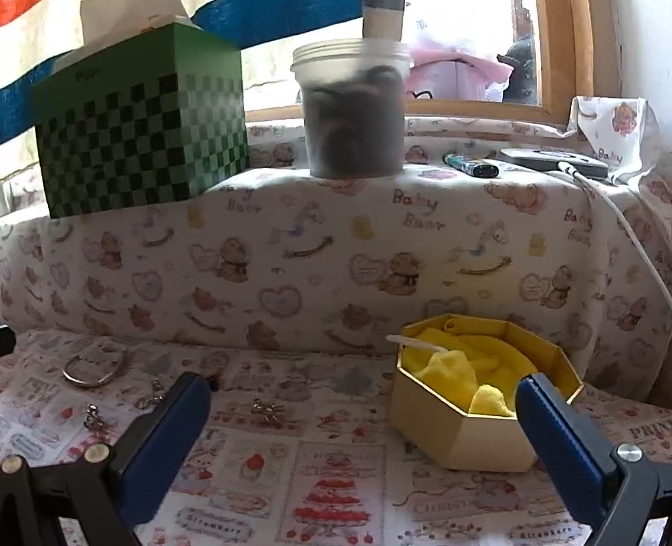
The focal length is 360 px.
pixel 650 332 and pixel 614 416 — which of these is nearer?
pixel 614 416

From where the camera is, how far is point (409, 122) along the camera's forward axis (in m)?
0.330

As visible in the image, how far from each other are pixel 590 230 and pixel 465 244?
4.11 inches

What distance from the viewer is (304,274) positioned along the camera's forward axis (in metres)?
0.282

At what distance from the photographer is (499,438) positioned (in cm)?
15.9

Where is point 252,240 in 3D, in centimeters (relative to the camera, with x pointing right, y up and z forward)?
(-6.5, 2.5, 27.6)

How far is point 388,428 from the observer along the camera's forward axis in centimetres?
22.0

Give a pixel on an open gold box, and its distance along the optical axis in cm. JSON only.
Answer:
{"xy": [476, 404], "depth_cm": 16.9}

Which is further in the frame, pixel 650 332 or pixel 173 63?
pixel 650 332

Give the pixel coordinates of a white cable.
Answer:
[655, 280]

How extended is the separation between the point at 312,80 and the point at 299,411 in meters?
0.240

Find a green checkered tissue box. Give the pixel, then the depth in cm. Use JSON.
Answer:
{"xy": [142, 138], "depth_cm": 22.8}

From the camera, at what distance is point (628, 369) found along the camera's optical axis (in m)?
0.269

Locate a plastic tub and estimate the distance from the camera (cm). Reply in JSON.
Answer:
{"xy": [352, 109], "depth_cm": 24.5}

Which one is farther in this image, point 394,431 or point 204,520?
point 394,431

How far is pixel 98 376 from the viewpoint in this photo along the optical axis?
0.273 metres

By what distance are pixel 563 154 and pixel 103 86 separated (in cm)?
39.4

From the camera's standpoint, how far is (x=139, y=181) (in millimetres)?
243

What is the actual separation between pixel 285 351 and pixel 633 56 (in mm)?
472

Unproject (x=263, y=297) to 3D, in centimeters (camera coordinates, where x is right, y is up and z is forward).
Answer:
(-6.0, -2.0, 29.2)

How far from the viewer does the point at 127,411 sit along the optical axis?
0.237 m
